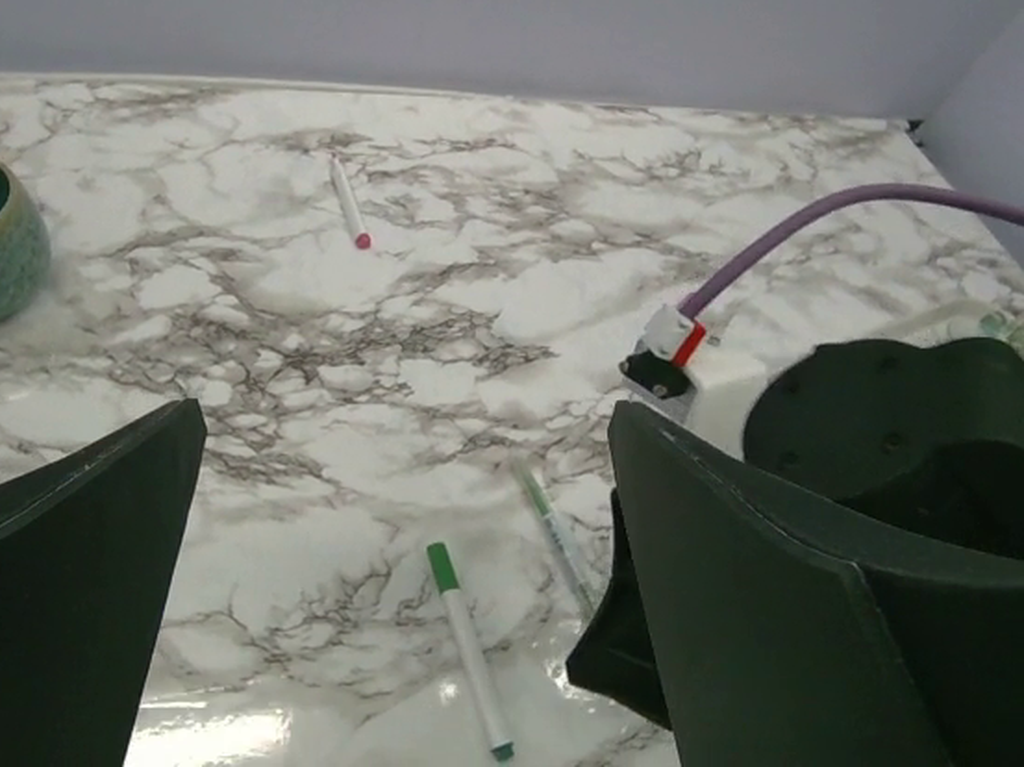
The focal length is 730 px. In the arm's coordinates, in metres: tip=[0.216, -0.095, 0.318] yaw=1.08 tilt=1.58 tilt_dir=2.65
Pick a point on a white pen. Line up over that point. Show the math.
White pen: at (478, 675)
Where the gripper would land: (312, 740)
Gap right in the image ≈ 0.091 m
Gap up in the image ≈ 0.036 m
Image right, in the arm's axes = (cos(yaw), sin(yaw)) = (cos(1.08), sin(1.08)) = (0.471, 0.882)
Image up, in the arm's axes = (-sin(yaw), cos(yaw)) = (-0.882, 0.471)
Move = gap right × image right + gap up × image up = 0.091 × (0.471, 0.882) + 0.036 × (-0.882, 0.471) = (0.011, 0.097) m
New position = tip + move = (0.216, -0.095) + (0.011, 0.097) = (0.227, 0.002) m
Length of the move = √(0.011² + 0.097²) = 0.098 m
Already lined up (within 0.02 m)? 0.098 ≥ 0.02, so no
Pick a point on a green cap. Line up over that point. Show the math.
Green cap: at (437, 553)
Where the gripper would land: (312, 740)
Gap right in the image ≈ 0.065 m
Gap up in the image ≈ 0.105 m
Image right, in the arm's axes = (cos(yaw), sin(yaw)) = (cos(1.08), sin(1.08)) = (0.471, 0.882)
Image up, in the arm's axes = (-sin(yaw), cos(yaw)) = (-0.882, 0.471)
Move = gap right × image right + gap up × image up = 0.065 × (0.471, 0.882) + 0.105 × (-0.882, 0.471) = (-0.062, 0.107) m
New position = tip + move = (0.216, -0.095) + (-0.062, 0.107) = (0.154, 0.012) m
Length of the move = √((-0.062)² + 0.107²) = 0.124 m
Already lined up (within 0.02 m)? 0.124 ≥ 0.02, so no
